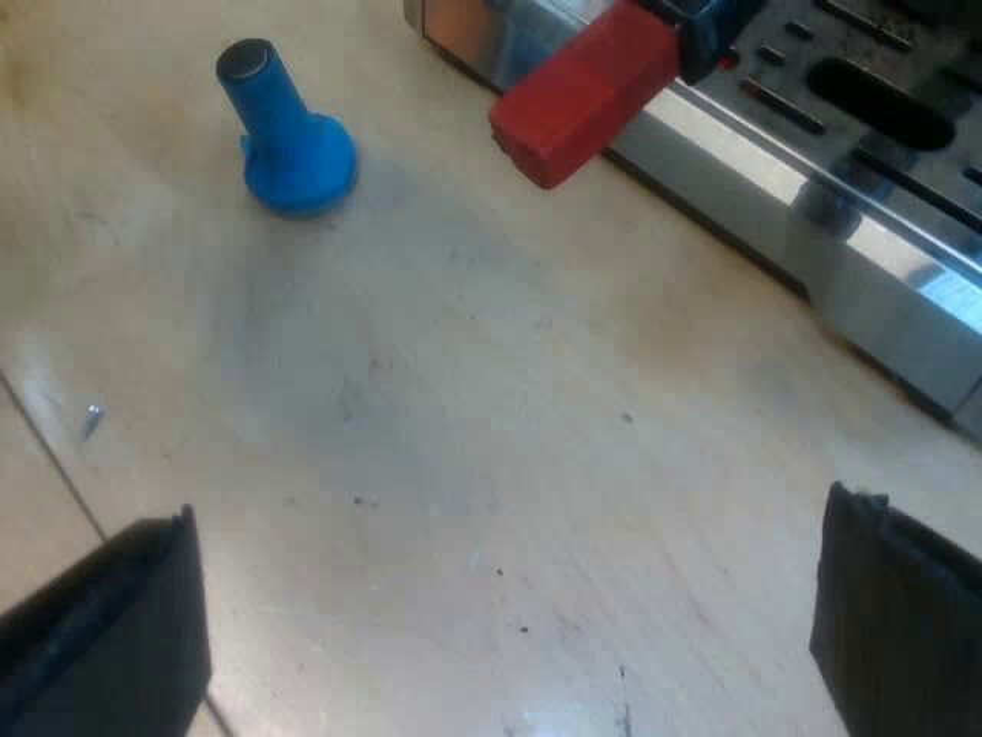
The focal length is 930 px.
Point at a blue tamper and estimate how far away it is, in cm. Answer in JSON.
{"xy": [283, 131], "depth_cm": 39.0}
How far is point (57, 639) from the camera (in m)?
0.077
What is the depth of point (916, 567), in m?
0.092
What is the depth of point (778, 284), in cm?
36.9
